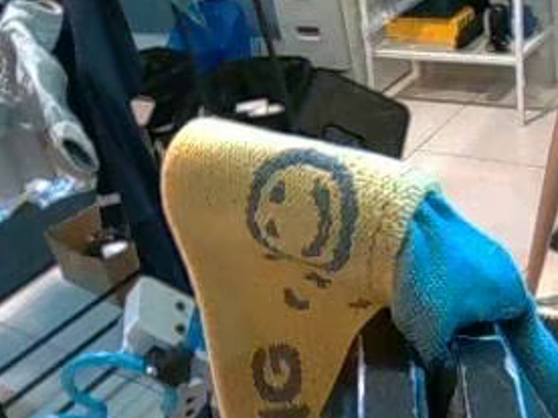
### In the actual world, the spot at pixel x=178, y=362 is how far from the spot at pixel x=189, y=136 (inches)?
About 13 inches

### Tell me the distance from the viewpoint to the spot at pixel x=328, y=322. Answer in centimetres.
About 11 centimetres

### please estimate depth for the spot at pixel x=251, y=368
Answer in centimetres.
About 13 centimetres

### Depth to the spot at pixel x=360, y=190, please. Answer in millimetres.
About 97 millimetres

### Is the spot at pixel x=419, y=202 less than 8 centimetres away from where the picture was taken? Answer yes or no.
No

